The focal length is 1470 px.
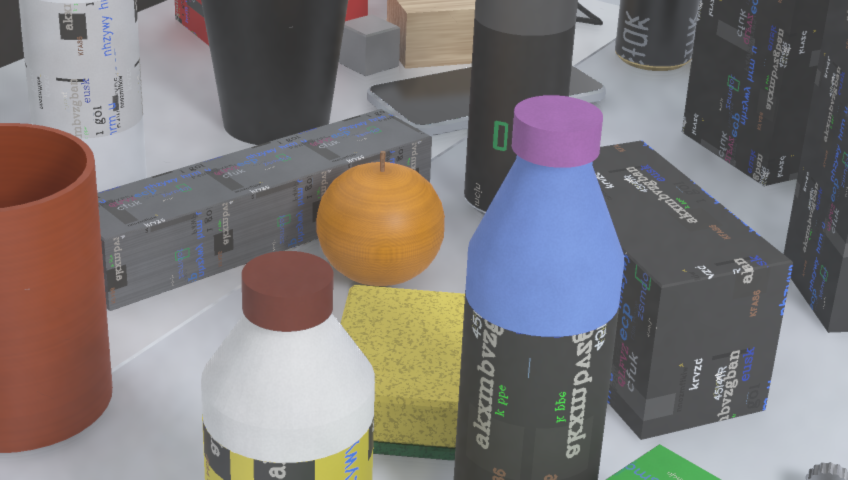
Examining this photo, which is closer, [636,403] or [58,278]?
[58,278]

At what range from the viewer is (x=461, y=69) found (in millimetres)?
959

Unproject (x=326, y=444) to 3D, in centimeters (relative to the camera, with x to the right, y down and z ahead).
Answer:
(-3.2, 6.7, 48.1)

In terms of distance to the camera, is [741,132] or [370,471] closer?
[370,471]

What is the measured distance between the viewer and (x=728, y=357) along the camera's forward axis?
62.8cm

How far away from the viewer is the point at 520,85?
2.484 ft

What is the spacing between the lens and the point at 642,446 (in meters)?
0.628

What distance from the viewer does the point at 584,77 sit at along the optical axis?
956 mm

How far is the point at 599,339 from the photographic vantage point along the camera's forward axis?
514mm

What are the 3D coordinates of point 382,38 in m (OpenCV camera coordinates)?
(-0.027, -0.132, 0.959)

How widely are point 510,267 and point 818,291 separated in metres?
0.277

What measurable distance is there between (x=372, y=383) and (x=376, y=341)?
0.464 feet

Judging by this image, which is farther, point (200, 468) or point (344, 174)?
point (344, 174)

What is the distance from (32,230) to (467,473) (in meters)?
0.190

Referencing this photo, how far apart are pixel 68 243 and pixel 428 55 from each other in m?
0.445

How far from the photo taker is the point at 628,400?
63.5 centimetres

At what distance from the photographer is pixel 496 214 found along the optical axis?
1.658 ft
